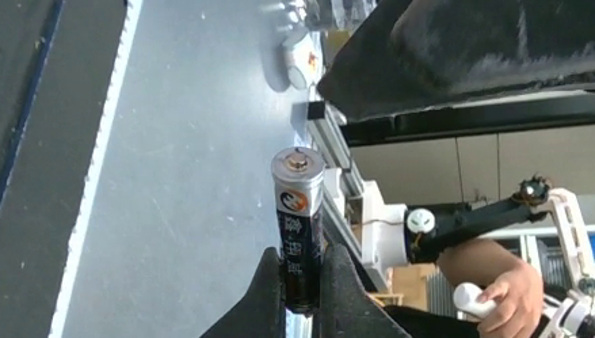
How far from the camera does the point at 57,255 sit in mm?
307

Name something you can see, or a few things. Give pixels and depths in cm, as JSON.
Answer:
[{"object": "dark battery", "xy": [300, 220], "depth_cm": 11.6}]

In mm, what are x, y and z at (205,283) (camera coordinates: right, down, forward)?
(-73, 91, 466)

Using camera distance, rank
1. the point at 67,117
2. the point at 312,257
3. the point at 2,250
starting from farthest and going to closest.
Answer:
the point at 67,117, the point at 2,250, the point at 312,257

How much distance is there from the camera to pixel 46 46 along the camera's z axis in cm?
31.6

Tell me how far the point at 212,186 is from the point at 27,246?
0.220m

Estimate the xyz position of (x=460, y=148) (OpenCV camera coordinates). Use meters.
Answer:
(1.322, -0.164, 4.739)

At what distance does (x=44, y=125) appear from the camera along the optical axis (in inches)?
12.07

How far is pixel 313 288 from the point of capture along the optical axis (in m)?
0.114

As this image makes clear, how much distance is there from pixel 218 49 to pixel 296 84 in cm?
20.9

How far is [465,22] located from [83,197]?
0.939ft

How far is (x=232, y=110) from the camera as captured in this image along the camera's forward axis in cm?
55.2

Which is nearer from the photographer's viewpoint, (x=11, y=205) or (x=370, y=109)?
(x=370, y=109)

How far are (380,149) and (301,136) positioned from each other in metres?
4.134

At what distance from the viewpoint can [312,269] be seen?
4.84 inches

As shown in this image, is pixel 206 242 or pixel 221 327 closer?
pixel 221 327

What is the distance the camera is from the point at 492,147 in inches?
184.30

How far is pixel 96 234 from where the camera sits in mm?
342
